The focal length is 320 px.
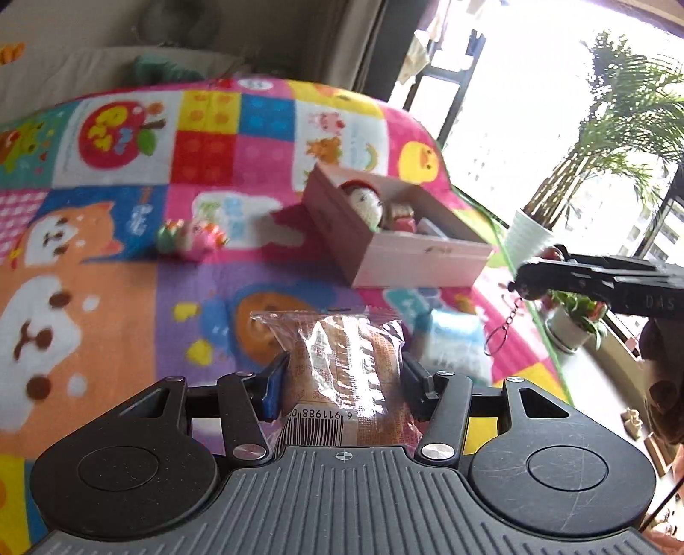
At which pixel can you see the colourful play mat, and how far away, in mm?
[107, 264], 247 mm

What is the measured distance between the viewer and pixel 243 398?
8.4 cm

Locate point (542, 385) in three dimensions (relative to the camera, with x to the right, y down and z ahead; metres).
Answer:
(0.235, 0.121, 0.310)

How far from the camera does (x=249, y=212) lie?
0.41m

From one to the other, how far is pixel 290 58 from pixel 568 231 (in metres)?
1.99

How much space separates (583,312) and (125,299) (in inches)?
75.13

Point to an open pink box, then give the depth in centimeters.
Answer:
(405,260), 34.9 centimeters

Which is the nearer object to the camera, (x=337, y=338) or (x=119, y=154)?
(x=337, y=338)

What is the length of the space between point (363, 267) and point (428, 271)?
0.09 m

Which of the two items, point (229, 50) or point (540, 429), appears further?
point (229, 50)

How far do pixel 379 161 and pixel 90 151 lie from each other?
530 mm

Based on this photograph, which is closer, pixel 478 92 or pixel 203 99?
pixel 203 99

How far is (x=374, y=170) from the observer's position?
60.4cm

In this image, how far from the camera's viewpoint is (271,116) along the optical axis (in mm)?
491

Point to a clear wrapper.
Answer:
(343,354)

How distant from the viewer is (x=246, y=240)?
35.5cm

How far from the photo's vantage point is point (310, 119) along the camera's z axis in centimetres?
52.8

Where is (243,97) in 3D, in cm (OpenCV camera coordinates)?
(-17.4, -32.4, 47.4)

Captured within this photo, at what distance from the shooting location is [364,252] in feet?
1.05

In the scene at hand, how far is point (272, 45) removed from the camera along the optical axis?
1.05 m
